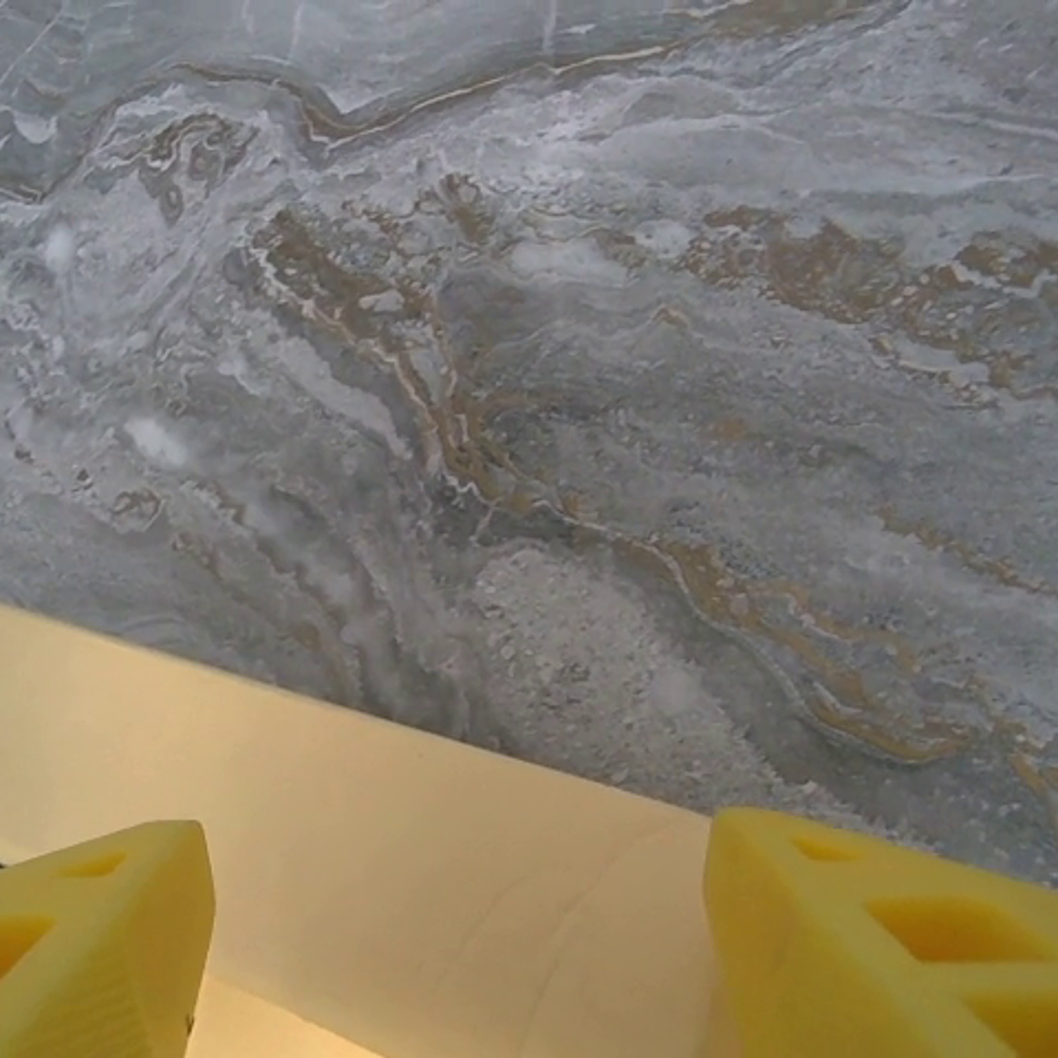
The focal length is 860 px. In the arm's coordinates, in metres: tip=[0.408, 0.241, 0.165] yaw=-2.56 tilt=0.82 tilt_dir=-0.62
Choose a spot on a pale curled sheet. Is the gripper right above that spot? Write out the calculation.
Pale curled sheet: at (437, 898)
Spot straight below the gripper: (518, 846)
Offset right in the picture ≈ -0.010 m
Offset up in the picture ≈ -0.006 m
Picture right, in the arm's axes = (cos(yaw), sin(yaw)) = (cos(-2.56), sin(-2.56)) = (-0.836, -0.549)
Picture up, in the arm's axes = (-sin(yaw), cos(yaw)) = (0.549, -0.836)
Move = offset right * picture right + offset up * picture up = -0.010 * (-0.836, -0.549) + (-0.006) * (0.549, -0.836) = (0.005, 0.011) m
Target = tip + move = (0.408, 0.241) + (0.005, 0.011) = (0.413, 0.252) m
Length of the move = sqrt(0.005^2 + 0.011^2) = 0.012 m
Lined up (within 0.02 m)? 0.012 < 0.02, so yes
